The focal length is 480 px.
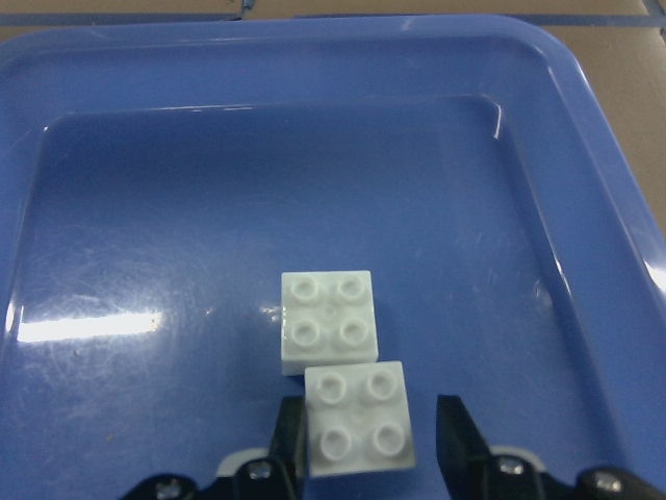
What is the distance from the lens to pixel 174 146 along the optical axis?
22.0 cm

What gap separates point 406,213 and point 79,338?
13.7 centimetres

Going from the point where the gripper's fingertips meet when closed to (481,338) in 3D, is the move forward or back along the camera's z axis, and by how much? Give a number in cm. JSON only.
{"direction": "forward", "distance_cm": 2.3}

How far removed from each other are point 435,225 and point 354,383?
8.3 cm

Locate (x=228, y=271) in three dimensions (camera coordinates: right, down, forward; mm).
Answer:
(-44, 10, 191)

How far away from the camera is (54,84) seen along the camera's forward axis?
21.3cm

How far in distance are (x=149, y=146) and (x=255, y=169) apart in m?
0.050

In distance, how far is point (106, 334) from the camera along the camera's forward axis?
0.177m

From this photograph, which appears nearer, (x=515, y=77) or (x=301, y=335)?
(x=301, y=335)

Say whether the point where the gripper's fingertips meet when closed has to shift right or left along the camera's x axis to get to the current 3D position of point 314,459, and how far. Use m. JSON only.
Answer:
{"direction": "left", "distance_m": 0.018}

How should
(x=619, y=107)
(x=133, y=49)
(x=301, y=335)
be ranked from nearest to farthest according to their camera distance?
(x=301, y=335)
(x=133, y=49)
(x=619, y=107)

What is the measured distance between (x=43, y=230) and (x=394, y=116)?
16.3 cm

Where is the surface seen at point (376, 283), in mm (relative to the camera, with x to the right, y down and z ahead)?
(15, 15, 192)

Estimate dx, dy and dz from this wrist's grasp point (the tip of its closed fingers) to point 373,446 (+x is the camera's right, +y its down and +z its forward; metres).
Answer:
(-0.001, 0.000, -0.015)

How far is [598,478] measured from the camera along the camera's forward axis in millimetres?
102

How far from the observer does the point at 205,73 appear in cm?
21.9

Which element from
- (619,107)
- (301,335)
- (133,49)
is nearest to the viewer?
(301,335)

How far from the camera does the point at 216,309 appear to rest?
0.184m

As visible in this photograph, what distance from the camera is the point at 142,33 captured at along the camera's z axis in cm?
20.9

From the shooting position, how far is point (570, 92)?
0.673 ft

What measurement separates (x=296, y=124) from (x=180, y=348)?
11.5 cm

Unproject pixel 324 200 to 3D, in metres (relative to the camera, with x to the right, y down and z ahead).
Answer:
(-0.007, -0.020, 0.209)

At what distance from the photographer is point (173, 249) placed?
195mm

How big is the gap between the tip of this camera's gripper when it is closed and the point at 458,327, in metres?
0.052

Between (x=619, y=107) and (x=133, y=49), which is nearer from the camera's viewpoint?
(x=133, y=49)

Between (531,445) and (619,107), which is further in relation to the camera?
(619,107)

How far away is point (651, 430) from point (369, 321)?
0.100m
